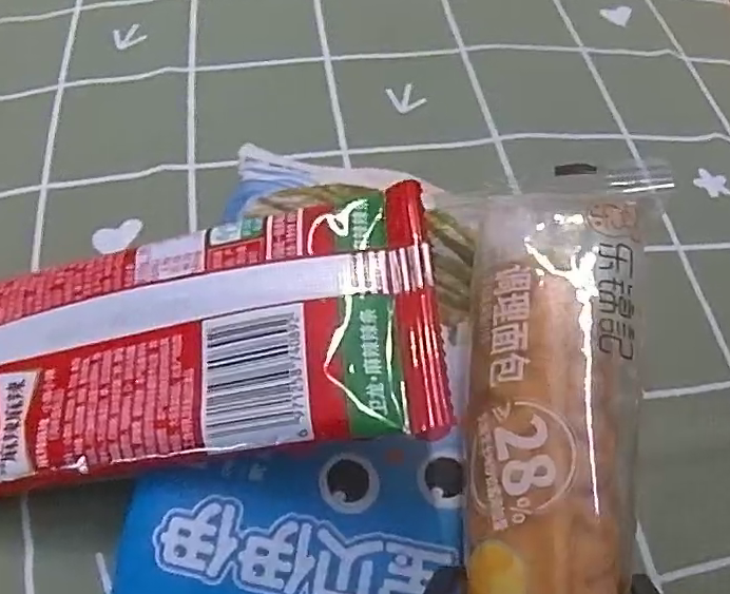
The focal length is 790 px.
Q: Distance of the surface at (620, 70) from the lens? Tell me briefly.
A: Close to 288 mm.
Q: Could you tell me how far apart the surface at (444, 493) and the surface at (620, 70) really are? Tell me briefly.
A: Close to 197 mm.
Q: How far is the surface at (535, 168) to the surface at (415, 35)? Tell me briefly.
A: Around 78 mm, point to point.
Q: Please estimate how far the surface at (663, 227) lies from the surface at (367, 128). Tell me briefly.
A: 101 mm or so.
